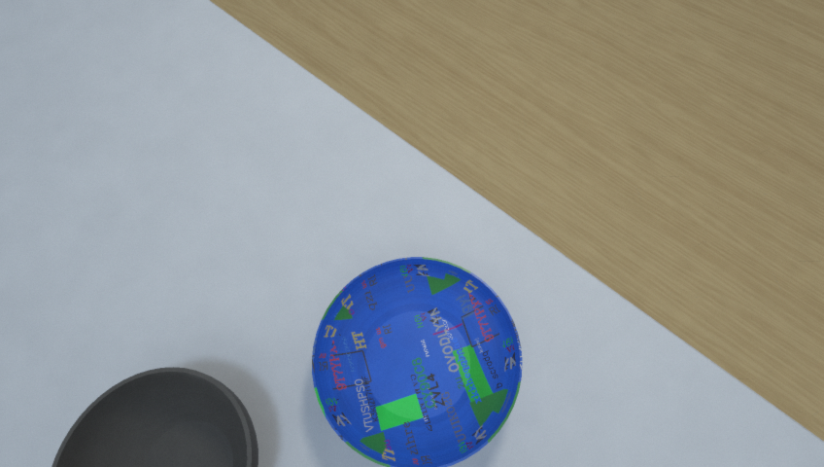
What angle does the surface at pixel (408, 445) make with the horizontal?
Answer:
42°
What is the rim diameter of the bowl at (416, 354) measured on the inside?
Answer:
12cm
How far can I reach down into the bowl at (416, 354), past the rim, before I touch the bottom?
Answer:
3cm
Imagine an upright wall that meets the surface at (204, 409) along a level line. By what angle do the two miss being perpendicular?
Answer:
40°
